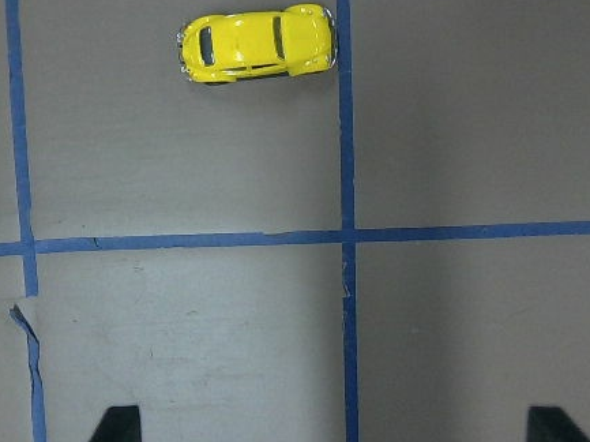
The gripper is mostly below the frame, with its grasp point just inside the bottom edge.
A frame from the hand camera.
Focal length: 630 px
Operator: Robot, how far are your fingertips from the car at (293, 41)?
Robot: approx. 31.5 cm
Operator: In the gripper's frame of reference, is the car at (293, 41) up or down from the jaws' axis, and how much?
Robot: up 13.0 cm
